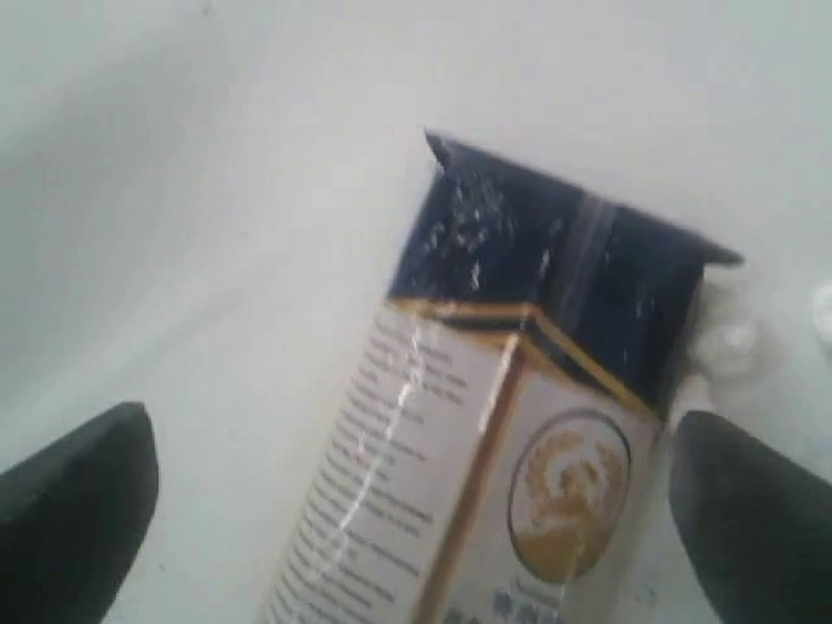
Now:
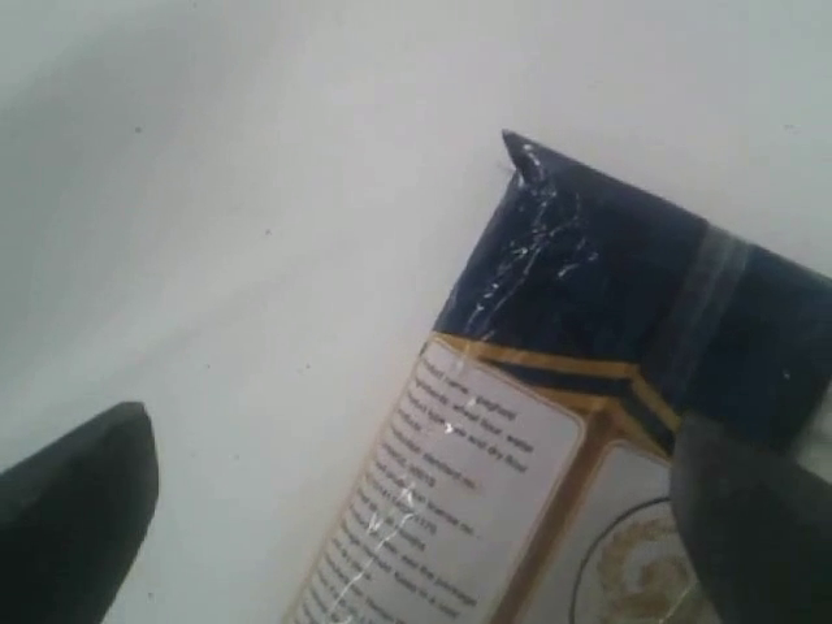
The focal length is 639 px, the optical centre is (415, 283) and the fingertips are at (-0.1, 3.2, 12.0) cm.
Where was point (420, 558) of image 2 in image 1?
[384, 487]
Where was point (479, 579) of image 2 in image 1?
[433, 497]
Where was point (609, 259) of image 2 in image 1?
[512, 225]
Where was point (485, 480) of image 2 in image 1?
[431, 415]
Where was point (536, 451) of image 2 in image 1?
[469, 385]
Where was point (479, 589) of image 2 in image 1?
[434, 506]
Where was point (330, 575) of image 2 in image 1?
[314, 516]
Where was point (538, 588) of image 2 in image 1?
[481, 500]
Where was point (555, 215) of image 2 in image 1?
[469, 194]
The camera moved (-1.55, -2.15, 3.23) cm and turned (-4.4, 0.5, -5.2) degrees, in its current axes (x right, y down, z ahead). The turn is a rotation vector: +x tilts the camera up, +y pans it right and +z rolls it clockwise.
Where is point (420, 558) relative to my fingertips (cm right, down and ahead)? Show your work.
Same point in image 1: (384, 487)
Lens distortion: small
Corrected for the turn = (384, 487) rotated by (4.4, -0.5, 5.2) degrees = (363, 430)
Shift in y = 430 - 558 = -128 px
Pixels from centre = 430 - 283 = 147 px
Depth = (focal length * move down - pixels from centre * move ahead) / shift = (639 * (-2.15) - 147 * 3.23) / (-128) = (-1373.85 - 474.81) / (-128) = -1848.66 / (-128) = 14.4 cm
Right of the camera = (x - centre x) * depth / focal length = (420 - 415) * 14.4 / 639 = 0.1 cm
Down from the camera = (y - centre y) * depth / focal length = (558 - 283) * 14.4 / 639 = 6.2 cm
From the fingertips = (right, down, depth) - fingertips = (0.1, 6.2, 14.4) - (-0.1, 3.2, 12.0) = (0.2, 3.0, 2.4) cm
If I closed now, would that point be between the fingertips? no
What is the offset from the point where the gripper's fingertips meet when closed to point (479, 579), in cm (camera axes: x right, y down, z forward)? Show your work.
Same point in image 1: (433, 497)
Lens distortion: small
Corrected for the turn = (433, 497) rotated by (4.4, -0.5, 5.2) degrees = (410, 444)
Shift in y = 444 - 579 = -135 px
Pixels from centre = 444 - 283 = 161 px
Depth = (focal length * move down - pixels from centre * move ahead) / shift = (639 * (-2.15) - 161 * 3.23) / (-135) = (-1373.85 - 520.03) / (-135) = -1893.88 / (-135) = 14.0 cm
Right of the camera = (x - centre x) * depth / focal length = (479 - 415) * 14.0 / 639 = 1.4 cm
Down from the camera = (y - centre y) * depth / focal length = (579 - 283) * 14.0 / 639 = 6.5 cm
From the fingertips = (right, down, depth) - fingertips = (1.4, 6.5, 14.0) - (-0.1, 3.2, 12.0) = (1.5, 3.3, 2.0) cm
If I closed now, would that point be between the fingertips? no
